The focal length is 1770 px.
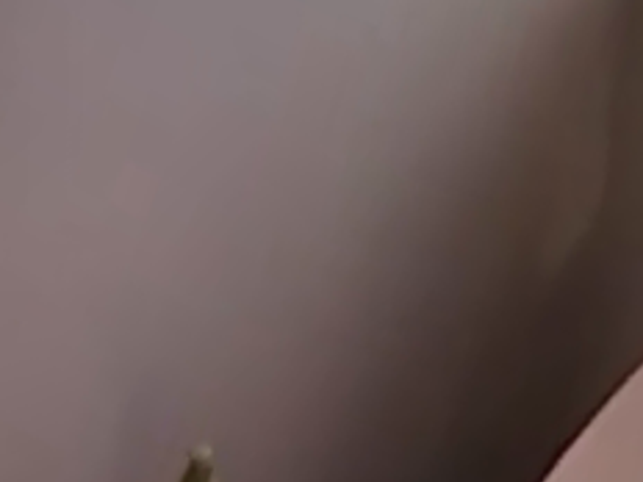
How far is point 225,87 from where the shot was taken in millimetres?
1259

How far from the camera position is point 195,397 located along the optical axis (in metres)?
1.537

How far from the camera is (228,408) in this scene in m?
1.529

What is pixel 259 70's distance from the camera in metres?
1.254

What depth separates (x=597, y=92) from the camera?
1250mm

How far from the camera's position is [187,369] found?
1.537 m

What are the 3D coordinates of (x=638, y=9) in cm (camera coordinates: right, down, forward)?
(20.6, -15.0, 116.1)

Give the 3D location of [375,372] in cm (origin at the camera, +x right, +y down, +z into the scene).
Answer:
(4.5, 10.9, 146.6)

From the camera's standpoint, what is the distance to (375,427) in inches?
57.90

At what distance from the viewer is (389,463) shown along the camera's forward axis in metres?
1.455

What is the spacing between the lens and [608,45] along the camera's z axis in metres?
1.215
